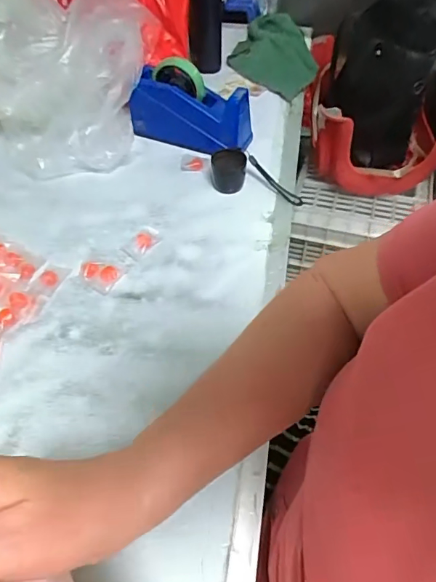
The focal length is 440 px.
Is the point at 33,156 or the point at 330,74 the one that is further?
the point at 330,74

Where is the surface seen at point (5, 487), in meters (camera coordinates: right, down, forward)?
(-0.098, 0.091, 0.203)

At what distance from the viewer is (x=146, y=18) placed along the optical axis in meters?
0.733

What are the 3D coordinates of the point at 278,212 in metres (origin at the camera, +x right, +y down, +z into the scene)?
(0.091, -0.118, 0.657)

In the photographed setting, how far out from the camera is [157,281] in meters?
0.585

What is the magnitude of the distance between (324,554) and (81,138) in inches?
25.14

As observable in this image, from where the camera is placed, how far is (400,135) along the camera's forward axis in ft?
2.895

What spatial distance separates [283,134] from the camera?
0.778 meters

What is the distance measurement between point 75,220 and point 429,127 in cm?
79.8

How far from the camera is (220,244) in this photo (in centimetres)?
62.2

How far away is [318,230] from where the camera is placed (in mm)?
864

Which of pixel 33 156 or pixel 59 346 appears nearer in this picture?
pixel 59 346

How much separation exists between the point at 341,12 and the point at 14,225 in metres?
1.087

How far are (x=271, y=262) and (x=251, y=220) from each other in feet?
0.281

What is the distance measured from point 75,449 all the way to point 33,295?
19.9 centimetres

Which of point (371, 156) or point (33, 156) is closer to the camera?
point (33, 156)

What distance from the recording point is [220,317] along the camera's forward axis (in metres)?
0.544

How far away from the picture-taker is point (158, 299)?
0.564m

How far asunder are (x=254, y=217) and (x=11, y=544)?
530 millimetres

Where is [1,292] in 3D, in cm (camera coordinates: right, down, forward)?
(-26.9, 0.1, 54.8)

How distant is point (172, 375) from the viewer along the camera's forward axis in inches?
19.44

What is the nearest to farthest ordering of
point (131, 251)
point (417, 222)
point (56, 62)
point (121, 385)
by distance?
point (417, 222), point (121, 385), point (131, 251), point (56, 62)

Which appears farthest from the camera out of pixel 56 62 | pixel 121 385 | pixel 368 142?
pixel 368 142
